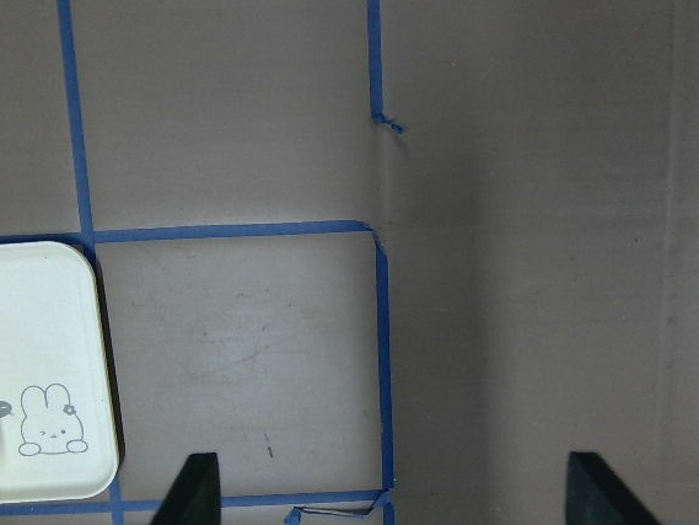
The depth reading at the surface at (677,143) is 461 millimeters.
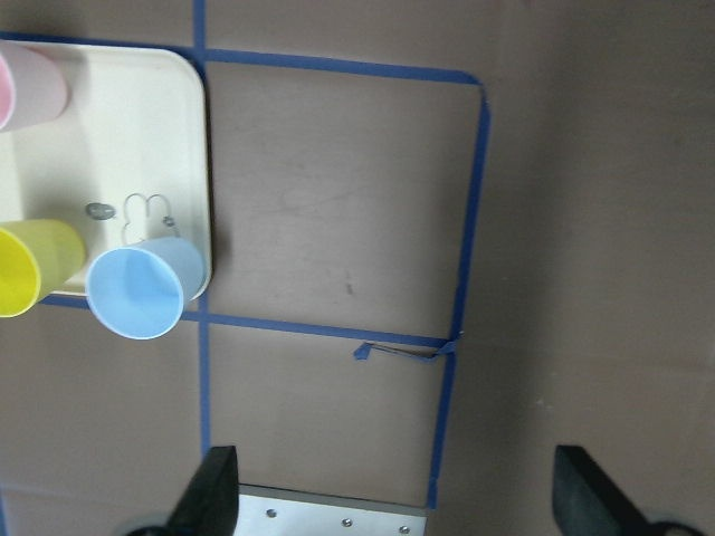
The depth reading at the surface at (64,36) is 440 millimeters.
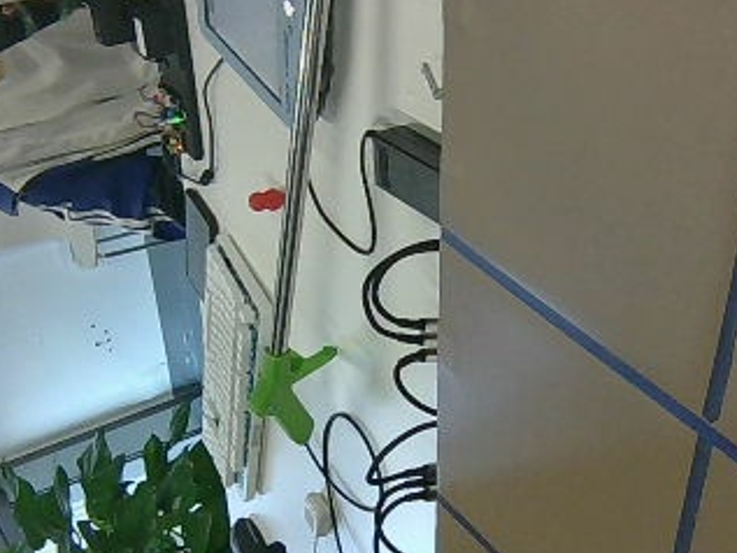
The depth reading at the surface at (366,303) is 828 millimeters.
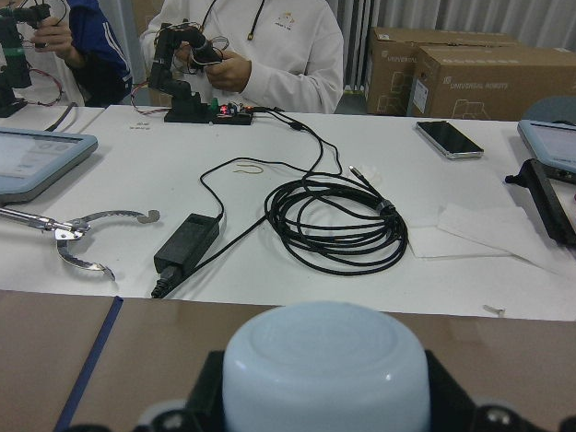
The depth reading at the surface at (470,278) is 581 millimeters.
